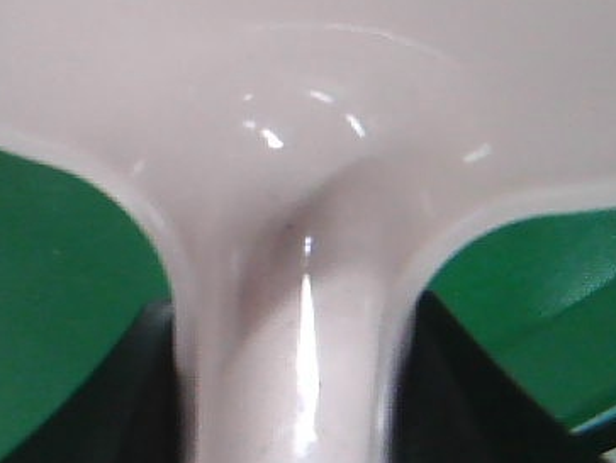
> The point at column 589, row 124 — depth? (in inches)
about 4.7in
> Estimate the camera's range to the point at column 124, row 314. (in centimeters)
about 25.1cm
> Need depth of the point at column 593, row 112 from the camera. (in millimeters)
about 118mm
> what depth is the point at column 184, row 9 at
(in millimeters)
about 120mm
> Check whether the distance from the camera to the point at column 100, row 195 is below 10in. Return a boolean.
true
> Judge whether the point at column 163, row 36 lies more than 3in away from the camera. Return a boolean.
true
